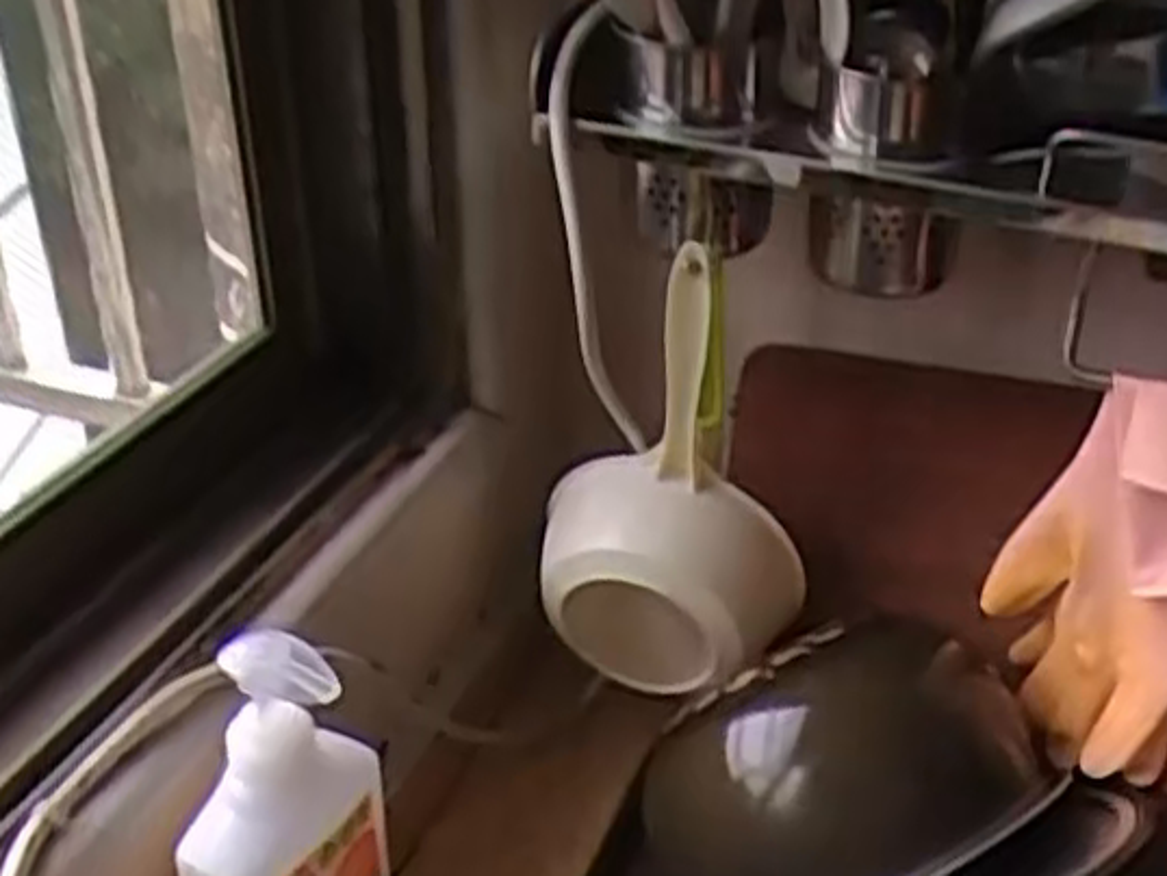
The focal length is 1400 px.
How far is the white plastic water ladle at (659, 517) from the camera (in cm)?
70.3
